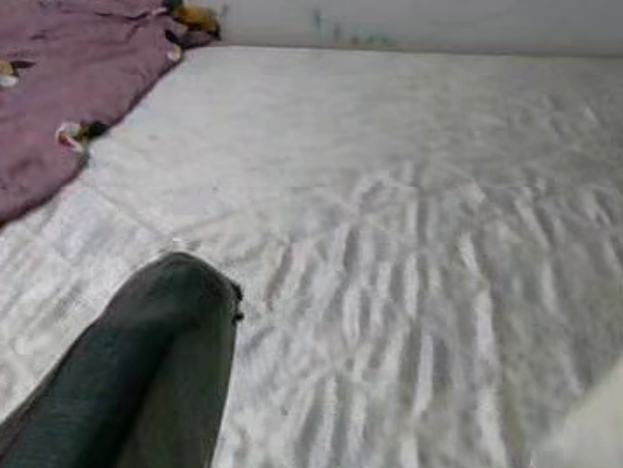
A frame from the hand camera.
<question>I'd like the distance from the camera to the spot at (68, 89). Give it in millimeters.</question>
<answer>Close to 1145 mm.</answer>
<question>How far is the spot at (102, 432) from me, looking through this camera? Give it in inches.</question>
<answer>2.5 in.</answer>
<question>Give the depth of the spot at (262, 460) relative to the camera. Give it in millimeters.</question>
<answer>Close to 494 mm.</answer>
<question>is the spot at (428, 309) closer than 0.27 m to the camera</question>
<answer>no</answer>
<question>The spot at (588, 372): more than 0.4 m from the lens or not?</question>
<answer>yes</answer>
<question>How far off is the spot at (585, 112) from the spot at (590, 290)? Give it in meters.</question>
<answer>About 0.503 m apart.</answer>
